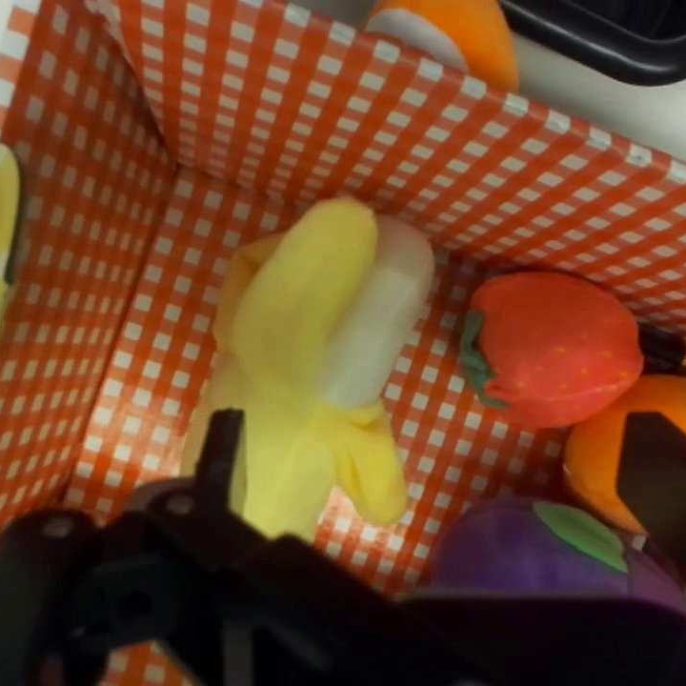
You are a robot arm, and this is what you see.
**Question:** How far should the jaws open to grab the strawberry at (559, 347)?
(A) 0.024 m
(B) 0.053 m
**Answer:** B

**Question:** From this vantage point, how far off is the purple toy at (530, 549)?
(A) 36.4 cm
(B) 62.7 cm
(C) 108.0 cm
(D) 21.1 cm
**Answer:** D

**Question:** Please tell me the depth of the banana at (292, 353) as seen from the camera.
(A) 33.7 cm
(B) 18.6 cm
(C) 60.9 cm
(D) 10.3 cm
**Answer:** B

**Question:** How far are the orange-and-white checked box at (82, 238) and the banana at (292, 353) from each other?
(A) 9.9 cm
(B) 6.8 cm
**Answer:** B

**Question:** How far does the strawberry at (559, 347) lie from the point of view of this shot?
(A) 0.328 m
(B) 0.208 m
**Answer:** B

